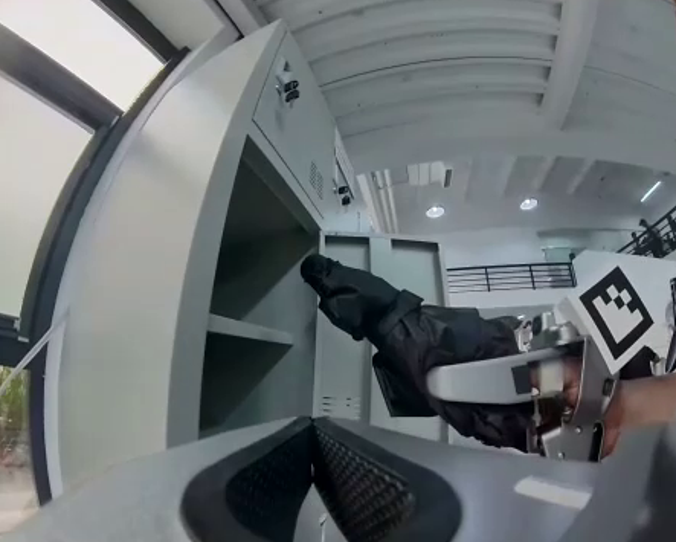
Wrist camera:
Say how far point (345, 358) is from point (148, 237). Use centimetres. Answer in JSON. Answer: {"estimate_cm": 35.0}
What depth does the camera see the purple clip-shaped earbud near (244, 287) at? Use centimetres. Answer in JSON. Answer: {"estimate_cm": null}
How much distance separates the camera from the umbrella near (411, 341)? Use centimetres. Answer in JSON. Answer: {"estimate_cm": 18.3}
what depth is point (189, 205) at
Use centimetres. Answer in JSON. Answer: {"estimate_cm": 18.5}
